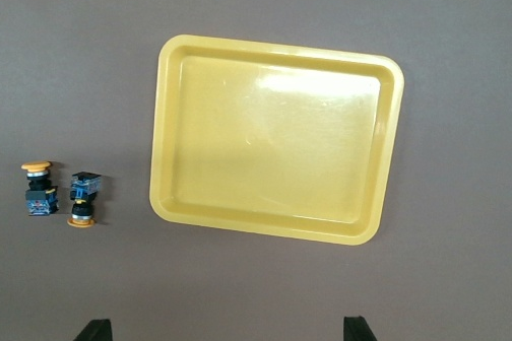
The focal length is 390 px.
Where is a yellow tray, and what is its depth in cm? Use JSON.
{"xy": [273, 141], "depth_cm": 57.2}
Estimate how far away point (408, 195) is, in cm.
56.9
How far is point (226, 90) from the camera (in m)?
0.56
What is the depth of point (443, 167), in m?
0.56
